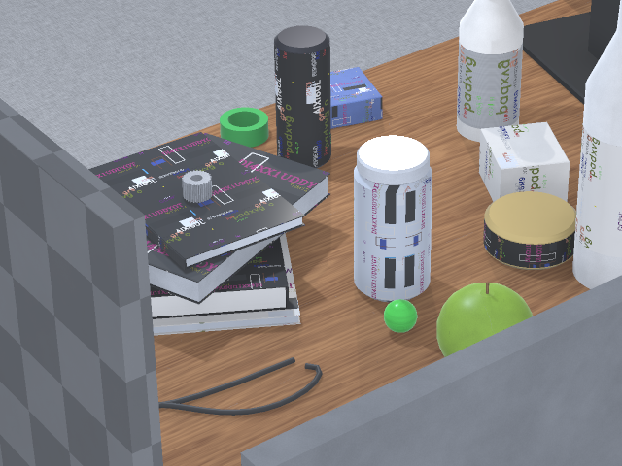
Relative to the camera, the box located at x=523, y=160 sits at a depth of 1.77 m.
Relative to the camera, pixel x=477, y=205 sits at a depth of 1.80 m.
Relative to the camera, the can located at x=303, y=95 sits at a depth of 1.81 m.
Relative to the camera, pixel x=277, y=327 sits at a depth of 1.64 m.
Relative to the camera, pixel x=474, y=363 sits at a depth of 1.07 m.
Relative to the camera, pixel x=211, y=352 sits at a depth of 1.61 m.
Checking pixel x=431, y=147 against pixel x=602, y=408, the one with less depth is pixel x=602, y=408.
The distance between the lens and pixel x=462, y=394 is 1.06 m.
